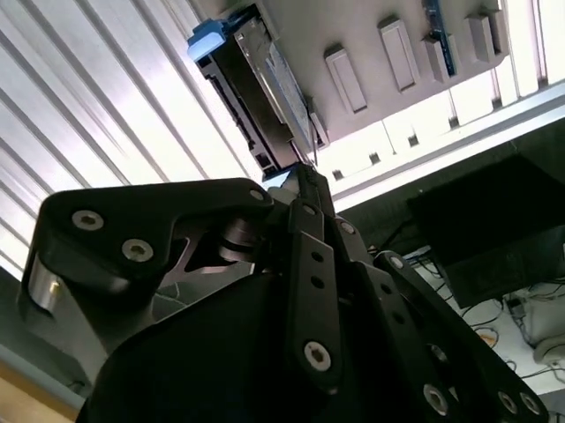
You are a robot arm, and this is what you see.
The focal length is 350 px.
Does the spot at (248, 361) fall at a range of less than 10 cm from the camera?
(1) No
(2) Yes
2
Check: the spot at (425, 204) nearer than 50 cm to camera?
(1) Yes
(2) No
2
Pick the nearer of the spot at (372, 298) and the spot at (553, 285).
(1) the spot at (372, 298)
(2) the spot at (553, 285)
1
Compute the depth of the spot at (352, 371) in camera coordinates.
(1) 11.9 cm
(2) 19.5 cm
(3) 7.3 cm
3
what depth is the spot at (408, 111) at
(1) 20.3 cm
(2) 31.8 cm
2
